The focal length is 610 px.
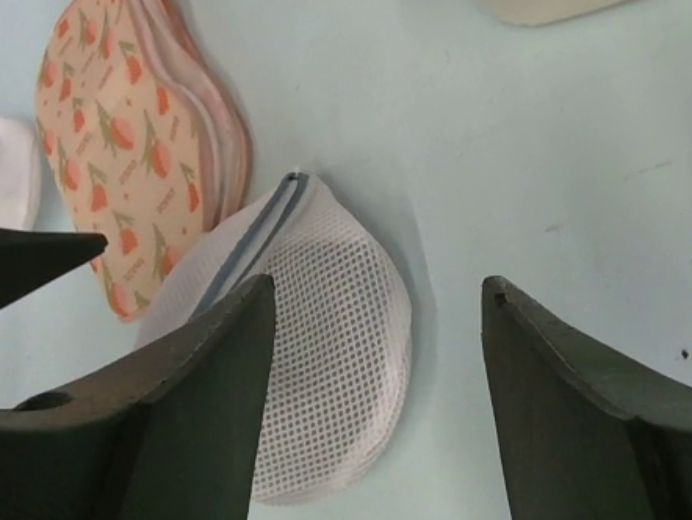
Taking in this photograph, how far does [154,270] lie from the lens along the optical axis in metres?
0.471

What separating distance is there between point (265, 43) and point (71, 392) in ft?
1.392

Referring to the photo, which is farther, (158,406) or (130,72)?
(130,72)

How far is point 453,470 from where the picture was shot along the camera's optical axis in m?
0.351

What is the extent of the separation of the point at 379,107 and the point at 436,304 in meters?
0.135

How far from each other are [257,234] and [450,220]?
0.391 feet

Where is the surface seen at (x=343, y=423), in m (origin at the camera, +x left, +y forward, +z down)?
(0.001, 0.342, 0.089)

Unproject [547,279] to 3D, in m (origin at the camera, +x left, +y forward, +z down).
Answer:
(-0.109, 0.327, 0.010)

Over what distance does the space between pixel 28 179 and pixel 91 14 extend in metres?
0.158

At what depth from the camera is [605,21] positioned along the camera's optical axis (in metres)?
0.317

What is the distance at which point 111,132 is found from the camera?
0.508 meters

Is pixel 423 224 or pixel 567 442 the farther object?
pixel 423 224

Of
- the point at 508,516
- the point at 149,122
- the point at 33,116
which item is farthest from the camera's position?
the point at 33,116

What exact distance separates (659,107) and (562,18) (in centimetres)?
7.3

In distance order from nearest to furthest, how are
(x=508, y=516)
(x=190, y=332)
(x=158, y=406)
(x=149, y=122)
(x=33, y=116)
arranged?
(x=158, y=406) → (x=190, y=332) → (x=508, y=516) → (x=149, y=122) → (x=33, y=116)

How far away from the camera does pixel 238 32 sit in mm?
481

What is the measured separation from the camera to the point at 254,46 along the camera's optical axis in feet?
1.544

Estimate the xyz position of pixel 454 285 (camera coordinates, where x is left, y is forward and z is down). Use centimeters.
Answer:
(-6.4, 35.8, 1.5)

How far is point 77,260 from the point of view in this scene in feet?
1.062

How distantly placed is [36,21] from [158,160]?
12.17 inches

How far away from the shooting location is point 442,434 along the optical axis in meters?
0.356

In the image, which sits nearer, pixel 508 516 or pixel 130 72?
pixel 508 516

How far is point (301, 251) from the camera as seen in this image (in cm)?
36.5
